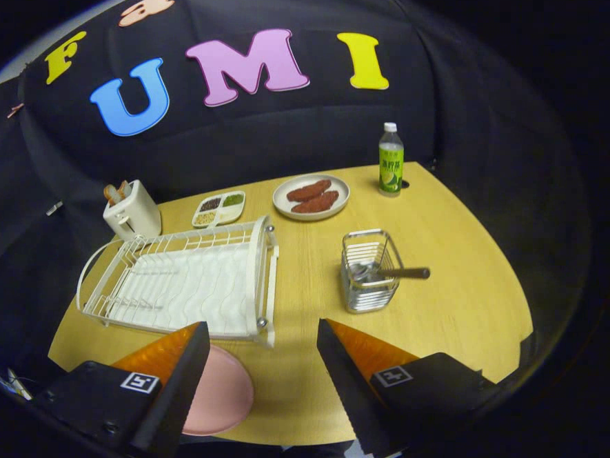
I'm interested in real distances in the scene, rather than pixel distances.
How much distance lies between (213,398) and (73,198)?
3.682 ft

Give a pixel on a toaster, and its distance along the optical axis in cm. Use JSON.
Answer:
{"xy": [131, 212], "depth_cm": 47.5}

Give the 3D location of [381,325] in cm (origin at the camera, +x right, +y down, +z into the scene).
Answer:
(12.3, 16.3, 30.3)

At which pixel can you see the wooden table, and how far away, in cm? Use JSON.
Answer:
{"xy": [436, 220], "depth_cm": 47.3}

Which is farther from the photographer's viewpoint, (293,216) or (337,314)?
(293,216)

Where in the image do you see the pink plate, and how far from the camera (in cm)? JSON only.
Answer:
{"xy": [219, 392], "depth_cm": 22.4}

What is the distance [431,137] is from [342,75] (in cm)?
49.1

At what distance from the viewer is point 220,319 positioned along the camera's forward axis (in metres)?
0.34

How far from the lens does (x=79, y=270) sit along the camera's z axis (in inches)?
25.10

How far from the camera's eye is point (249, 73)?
0.54 meters

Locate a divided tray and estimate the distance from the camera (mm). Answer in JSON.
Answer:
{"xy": [220, 209], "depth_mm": 620}

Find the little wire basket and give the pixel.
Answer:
[369,272]

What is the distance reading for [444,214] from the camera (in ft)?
1.58

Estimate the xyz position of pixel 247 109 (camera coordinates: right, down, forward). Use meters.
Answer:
(-0.169, -0.454, 0.627)

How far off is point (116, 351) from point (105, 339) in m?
0.06

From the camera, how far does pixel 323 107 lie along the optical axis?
26.32 inches

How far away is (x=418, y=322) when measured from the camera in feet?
0.96

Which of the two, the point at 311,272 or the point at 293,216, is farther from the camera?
the point at 293,216

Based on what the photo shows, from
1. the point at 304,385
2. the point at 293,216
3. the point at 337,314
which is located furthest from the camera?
the point at 293,216

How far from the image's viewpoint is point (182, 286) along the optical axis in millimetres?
408

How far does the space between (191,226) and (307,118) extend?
552 mm

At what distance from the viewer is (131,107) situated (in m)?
0.50

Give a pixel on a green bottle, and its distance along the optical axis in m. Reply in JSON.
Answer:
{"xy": [391, 159], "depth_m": 0.495}
